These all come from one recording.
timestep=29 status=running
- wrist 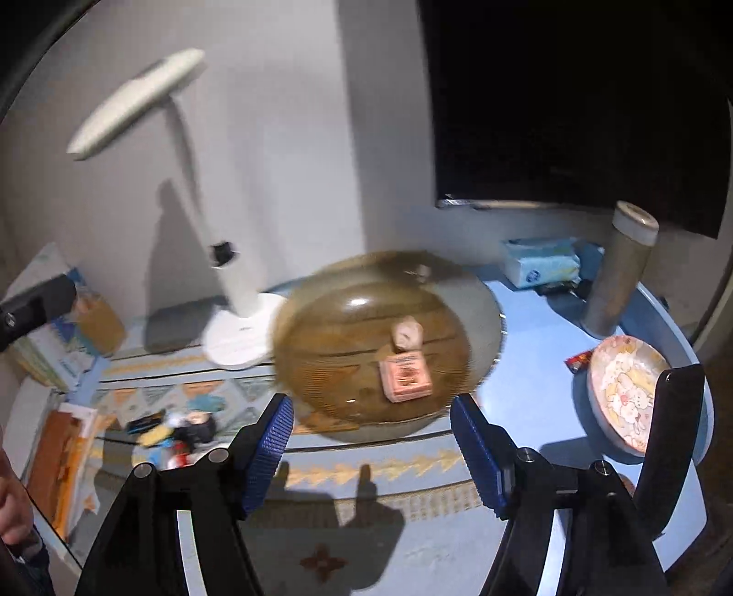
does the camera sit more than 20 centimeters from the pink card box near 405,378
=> Yes.
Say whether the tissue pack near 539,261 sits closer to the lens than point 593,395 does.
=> No.
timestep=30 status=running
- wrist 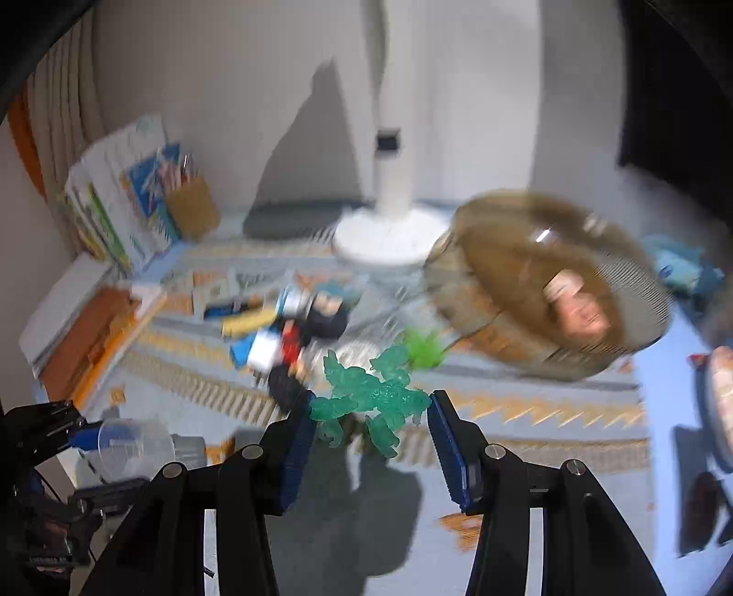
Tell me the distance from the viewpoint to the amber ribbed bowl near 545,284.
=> About 29.5 centimeters.
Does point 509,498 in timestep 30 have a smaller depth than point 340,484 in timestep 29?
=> Yes.
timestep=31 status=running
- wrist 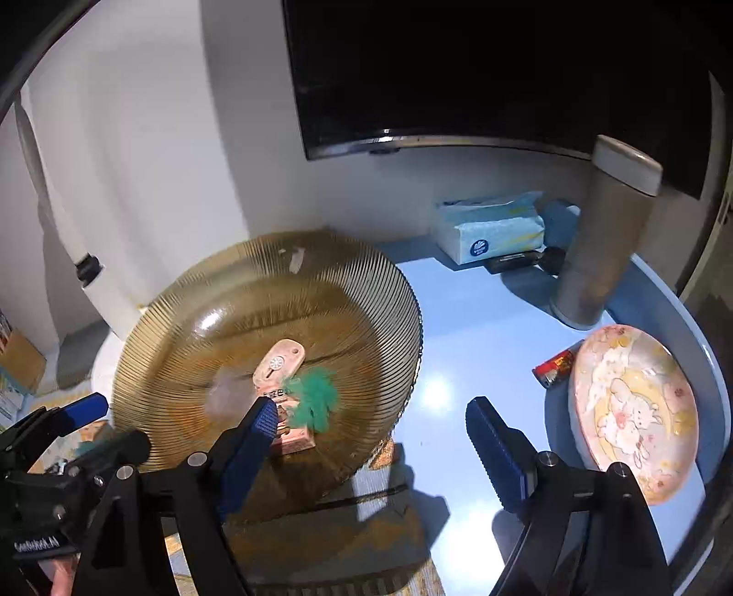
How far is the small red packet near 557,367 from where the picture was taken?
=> About 22.0 centimeters.
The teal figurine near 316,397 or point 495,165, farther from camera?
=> Point 495,165.
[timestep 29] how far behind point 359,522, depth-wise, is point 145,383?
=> About 15.5 centimeters.
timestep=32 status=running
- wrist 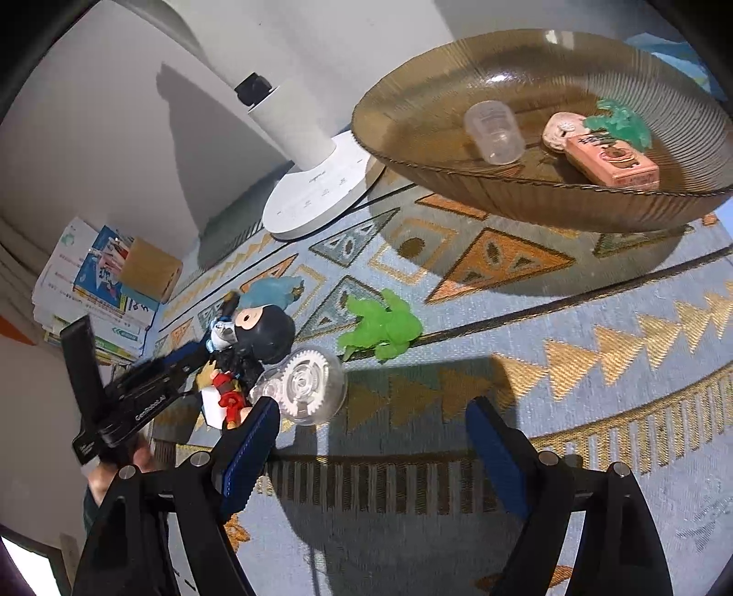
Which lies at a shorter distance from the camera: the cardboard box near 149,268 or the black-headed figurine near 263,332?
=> The black-headed figurine.
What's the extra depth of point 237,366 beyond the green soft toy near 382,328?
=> About 2.5 centimeters.
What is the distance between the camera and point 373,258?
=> About 19.1 centimeters.
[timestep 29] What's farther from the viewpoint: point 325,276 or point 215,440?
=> Point 325,276.
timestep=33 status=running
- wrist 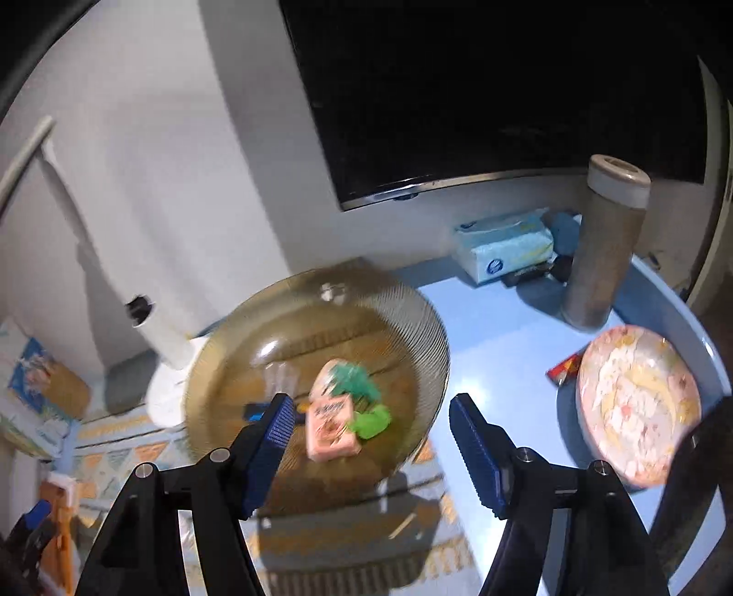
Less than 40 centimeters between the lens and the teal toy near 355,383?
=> Yes.
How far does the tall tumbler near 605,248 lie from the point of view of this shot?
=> About 20.2 centimeters.
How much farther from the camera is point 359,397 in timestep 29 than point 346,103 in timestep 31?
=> 16.7 centimeters.
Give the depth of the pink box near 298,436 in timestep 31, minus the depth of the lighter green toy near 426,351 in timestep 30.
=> -5.1 centimeters.
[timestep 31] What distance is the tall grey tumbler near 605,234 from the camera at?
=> About 17.9 centimeters.
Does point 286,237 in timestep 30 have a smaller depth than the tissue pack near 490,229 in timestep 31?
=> No.
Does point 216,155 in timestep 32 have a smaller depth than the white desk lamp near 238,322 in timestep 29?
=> Yes.
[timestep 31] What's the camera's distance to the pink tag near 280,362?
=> About 24.5 centimeters.
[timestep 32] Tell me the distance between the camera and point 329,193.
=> About 23.0 centimeters.
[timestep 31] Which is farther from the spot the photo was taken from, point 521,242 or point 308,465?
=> Point 521,242.
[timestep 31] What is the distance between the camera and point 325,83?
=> About 14.5 centimeters.
